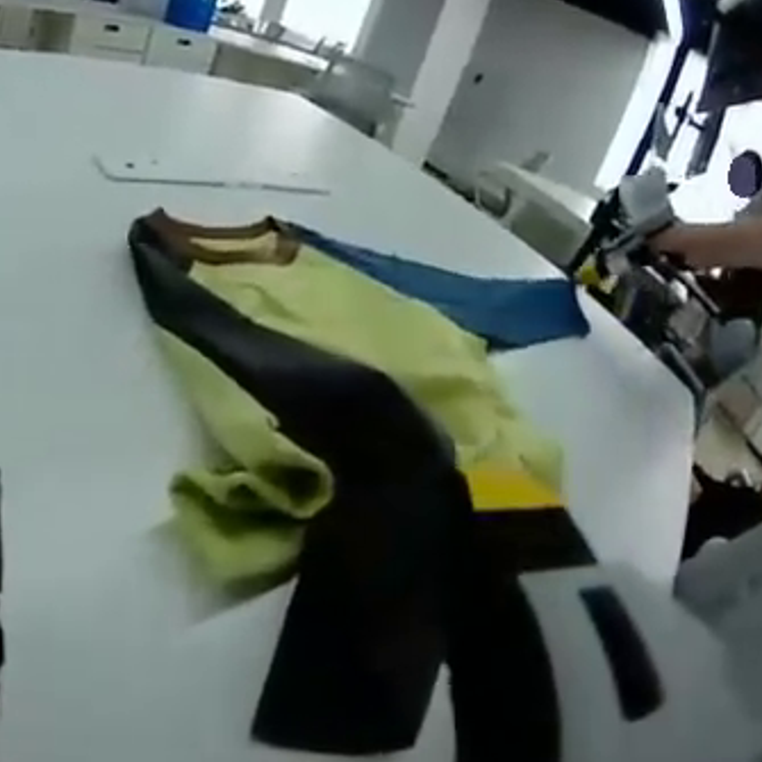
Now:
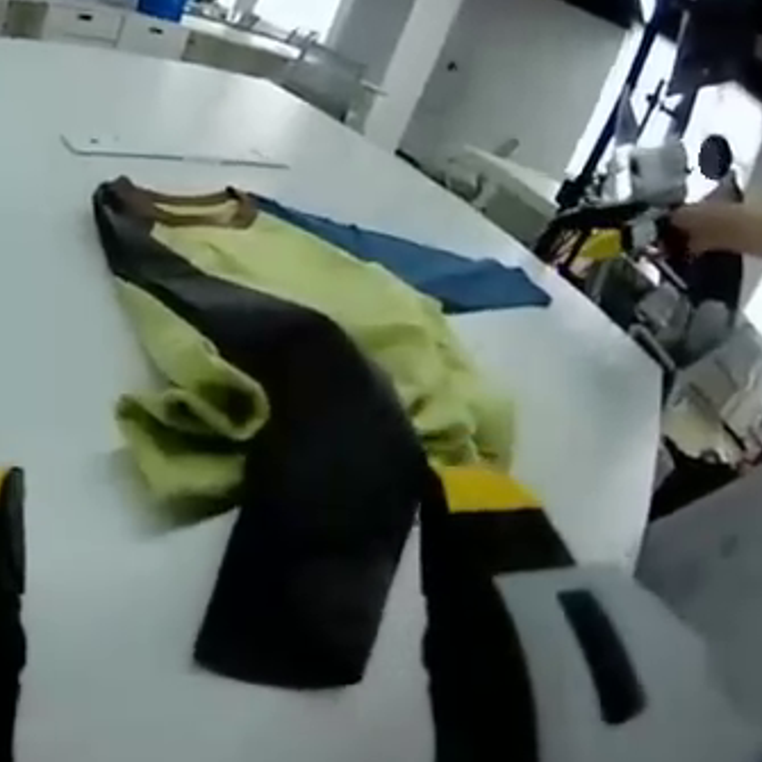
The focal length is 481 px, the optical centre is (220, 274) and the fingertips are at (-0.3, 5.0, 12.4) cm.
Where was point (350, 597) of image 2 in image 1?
[404, 657]
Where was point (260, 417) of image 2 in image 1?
[323, 495]
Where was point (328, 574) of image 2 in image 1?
[382, 630]
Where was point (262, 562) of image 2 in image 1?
[320, 630]
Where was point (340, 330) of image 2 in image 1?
[389, 382]
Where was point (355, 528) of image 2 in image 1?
[409, 582]
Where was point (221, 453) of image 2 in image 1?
[281, 528]
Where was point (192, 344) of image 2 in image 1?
[254, 420]
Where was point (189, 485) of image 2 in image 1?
[251, 566]
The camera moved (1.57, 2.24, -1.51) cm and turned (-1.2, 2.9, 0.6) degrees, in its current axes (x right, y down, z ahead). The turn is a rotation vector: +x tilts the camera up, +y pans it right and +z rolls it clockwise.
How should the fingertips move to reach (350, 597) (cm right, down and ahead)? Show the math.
Match in image 1: (404, 657)
Lens distortion: too large to triangulate
Depth ~ 14.7 cm
Right of the camera ~ 4.9 cm
Down from the camera ~ 12.2 cm
From the fingertips = (right, down, depth) - fingertips = (4.9, 12.2, 14.7) - (-0.3, 5.0, 12.4) = (5.2, 7.2, 2.3) cm
Between the fingers? no
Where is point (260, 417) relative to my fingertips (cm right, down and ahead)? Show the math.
Match in image 1: (323, 495)
Lens distortion: too large to triangulate
Depth ~ 18.3 cm
Right of the camera ~ 1.6 cm
Down from the camera ~ 5.6 cm
From the fingertips = (right, down, depth) - fingertips = (1.6, 5.6, 18.3) - (-0.3, 5.0, 12.4) = (1.9, 0.6, 5.9) cm
Between the fingers? no
